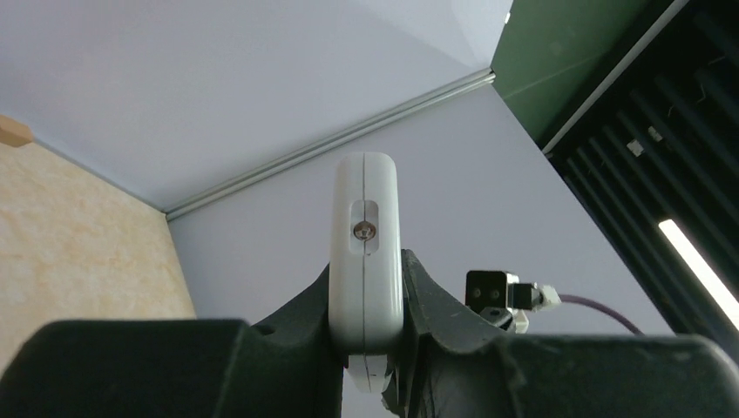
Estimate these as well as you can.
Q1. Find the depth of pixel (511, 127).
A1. That's 101.0 centimeters.

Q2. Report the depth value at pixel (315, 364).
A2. It's roughly 7.0 centimeters from the lens.

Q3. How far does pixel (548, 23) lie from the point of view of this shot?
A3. Its depth is about 149.3 centimeters.

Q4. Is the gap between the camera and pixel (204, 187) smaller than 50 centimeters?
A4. no

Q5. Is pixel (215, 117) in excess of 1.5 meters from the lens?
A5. no

